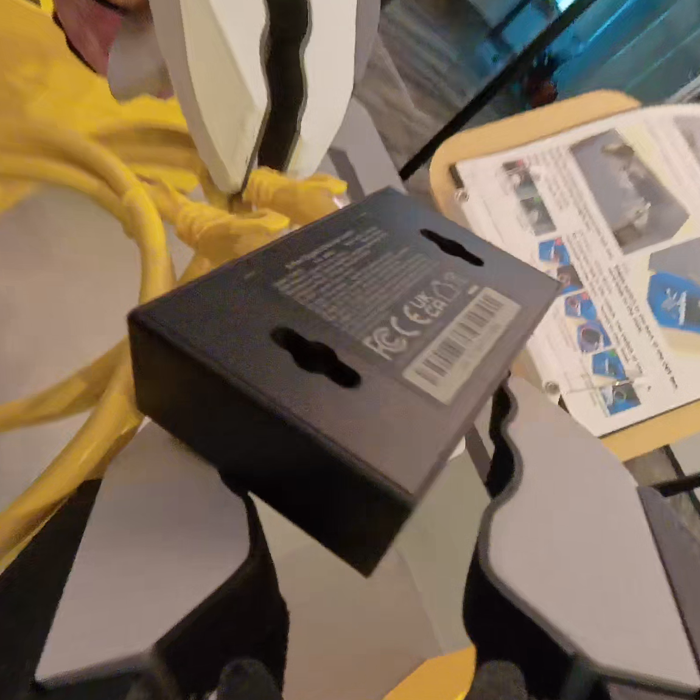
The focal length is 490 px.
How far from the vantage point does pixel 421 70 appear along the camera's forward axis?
4029 mm

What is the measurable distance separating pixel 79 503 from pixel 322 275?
6.0 centimetres

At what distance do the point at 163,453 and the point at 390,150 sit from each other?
9.761 ft

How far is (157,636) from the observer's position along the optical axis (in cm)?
5.9

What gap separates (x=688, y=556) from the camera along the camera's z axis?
6.9 cm

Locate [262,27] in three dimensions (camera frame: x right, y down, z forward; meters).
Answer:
(-0.022, -0.082, 0.141)

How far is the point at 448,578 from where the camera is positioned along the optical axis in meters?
0.461

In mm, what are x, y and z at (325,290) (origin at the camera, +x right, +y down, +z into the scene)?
(-4, -11, 97)

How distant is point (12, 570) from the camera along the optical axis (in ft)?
0.228

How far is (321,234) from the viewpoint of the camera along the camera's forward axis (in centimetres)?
11.3

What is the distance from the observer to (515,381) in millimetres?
117

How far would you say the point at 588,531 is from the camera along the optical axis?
0.243 feet

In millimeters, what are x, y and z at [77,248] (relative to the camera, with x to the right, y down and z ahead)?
(-195, -69, 374)

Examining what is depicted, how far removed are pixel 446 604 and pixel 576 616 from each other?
440 millimetres

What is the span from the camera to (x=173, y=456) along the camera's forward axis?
0.305ft
